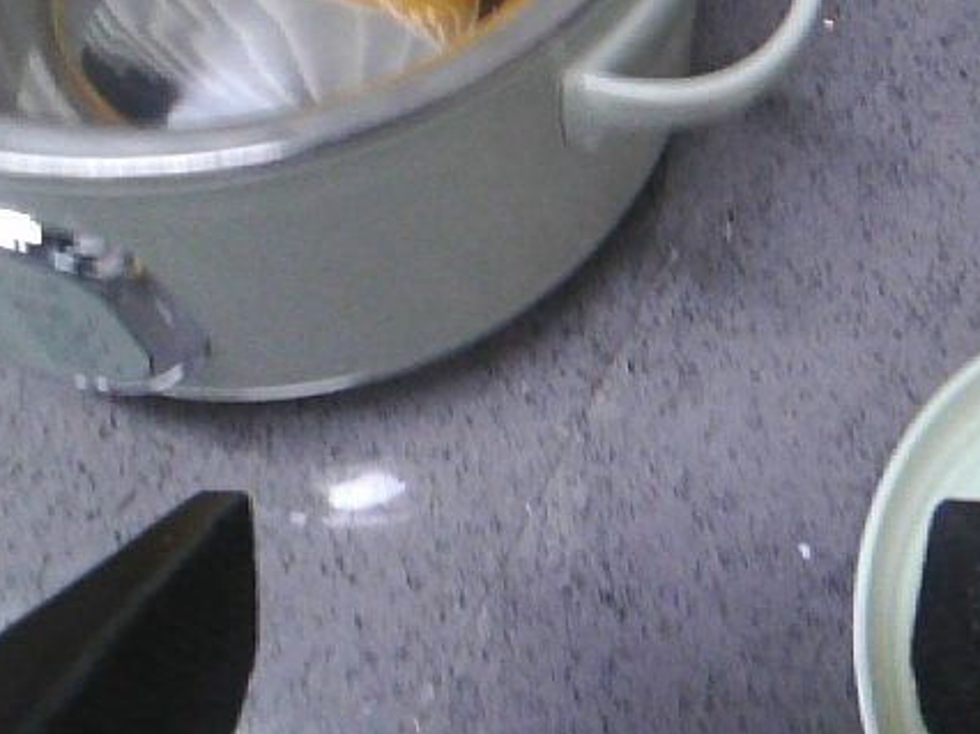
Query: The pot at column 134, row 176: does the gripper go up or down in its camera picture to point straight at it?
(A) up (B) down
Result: (A)
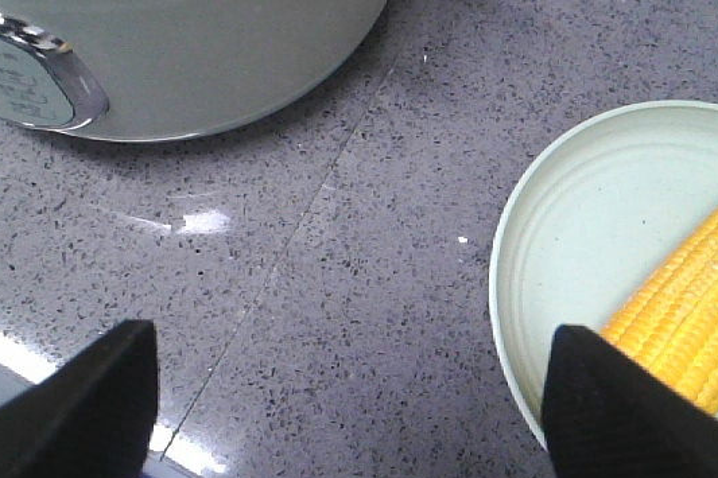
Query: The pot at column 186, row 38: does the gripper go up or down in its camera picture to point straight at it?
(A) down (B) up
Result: (B)
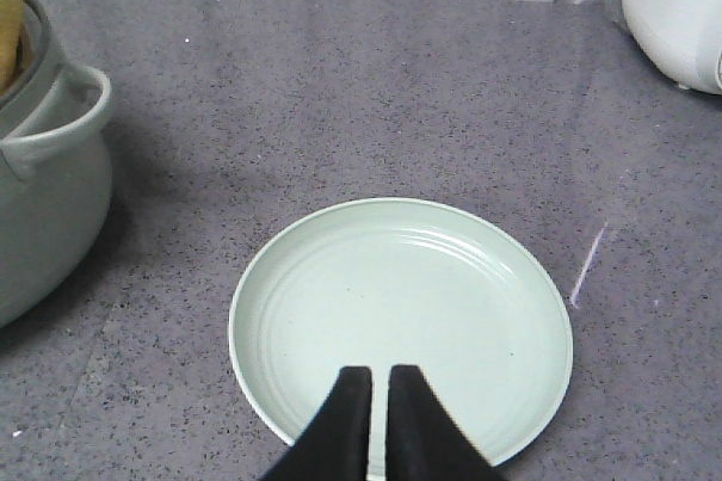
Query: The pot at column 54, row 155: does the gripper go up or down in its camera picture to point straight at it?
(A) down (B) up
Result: (B)
